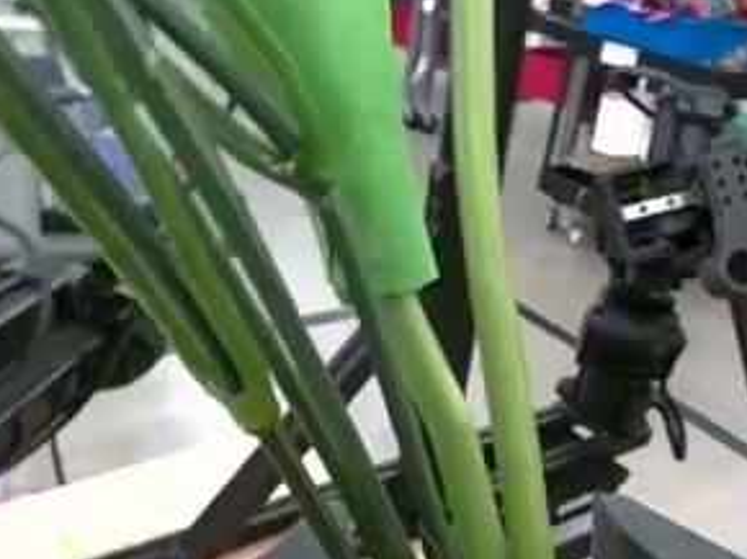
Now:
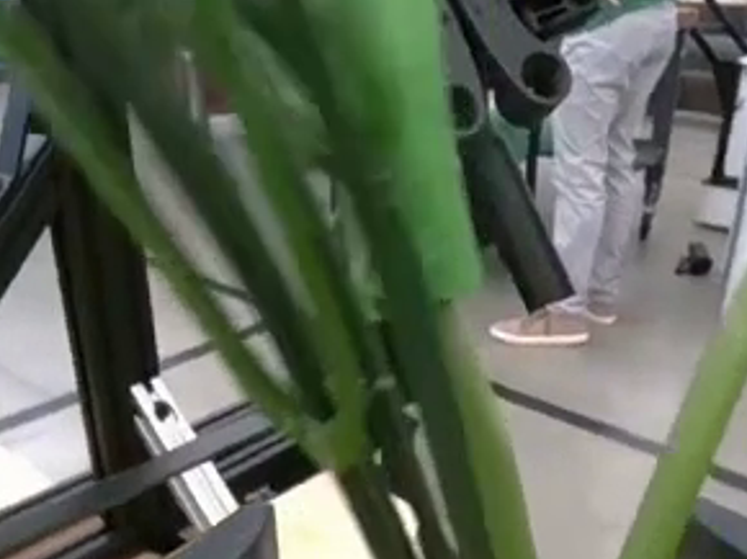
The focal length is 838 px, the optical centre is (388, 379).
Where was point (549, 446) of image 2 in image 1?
[713, 475]
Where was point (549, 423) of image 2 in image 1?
[718, 452]
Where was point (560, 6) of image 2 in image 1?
out of view
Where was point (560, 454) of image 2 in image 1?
[722, 485]
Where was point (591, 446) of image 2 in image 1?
out of view
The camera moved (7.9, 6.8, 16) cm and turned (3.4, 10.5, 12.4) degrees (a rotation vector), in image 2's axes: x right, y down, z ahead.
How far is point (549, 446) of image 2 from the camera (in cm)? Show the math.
Same point in image 1: (713, 475)
Lens distortion: small
With the camera's turn undone = (713, 475) rotated by (-3.4, -10.5, -12.4) degrees = (566, 466)
Disparity in y = 466 - 446 = 20 px
Pixels from centre = 466 - 379 = 87 px
Depth = (focal length × move down - pixels from centre × move ahead) / disparity = (838 × 6.8 - 87 × 16) / 20 = (5698.4 - 1392) / 20 = 4306.4 / 20 = 215.3 cm
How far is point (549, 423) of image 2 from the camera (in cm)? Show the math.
Same point in image 1: (718, 452)
Lens distortion: small
With the camera's turn undone = (718, 452) rotated by (-3.4, -10.5, -12.4) degrees = (566, 444)
Disparity in y = 444 - 423 = 21 px
Pixels from centre = 444 - 379 = 65 px
Depth = (focal length × move down - pixels from centre × move ahead) / disparity = (838 × 6.8 - 65 × 16) / 21 = (5698.4 - 1040) / 21 = 4658.4 / 21 = 221.8 cm
